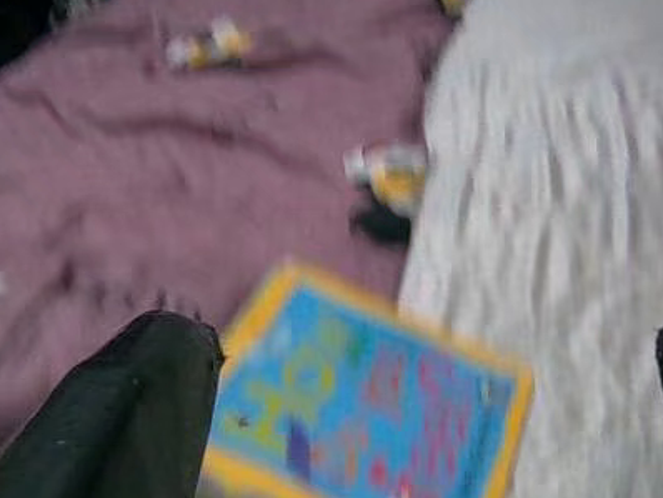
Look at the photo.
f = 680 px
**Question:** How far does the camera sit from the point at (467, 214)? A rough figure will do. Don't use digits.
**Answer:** Fifty-eight centimetres.

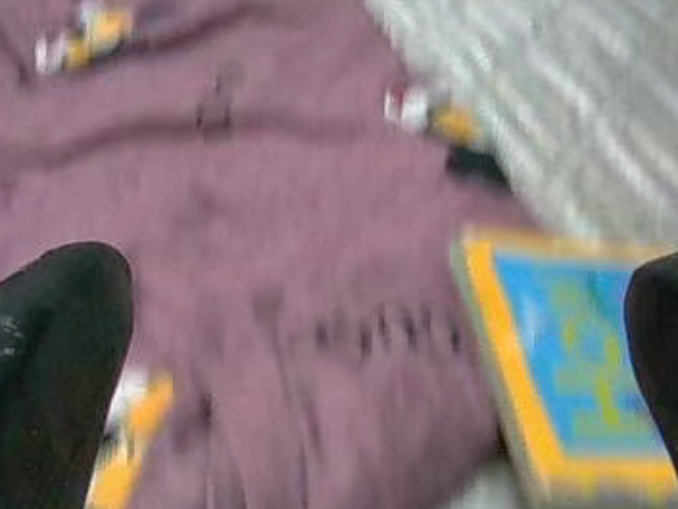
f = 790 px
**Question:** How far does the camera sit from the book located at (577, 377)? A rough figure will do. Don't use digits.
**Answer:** Thirty-six centimetres.

